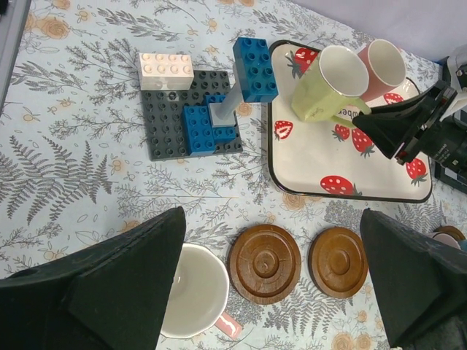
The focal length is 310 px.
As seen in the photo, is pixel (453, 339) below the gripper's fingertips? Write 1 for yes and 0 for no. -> 1.
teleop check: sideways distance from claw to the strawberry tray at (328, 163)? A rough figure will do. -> Right 89 mm.
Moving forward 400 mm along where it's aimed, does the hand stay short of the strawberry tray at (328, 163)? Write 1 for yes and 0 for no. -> 0
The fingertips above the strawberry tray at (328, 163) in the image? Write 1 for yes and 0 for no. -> 0.
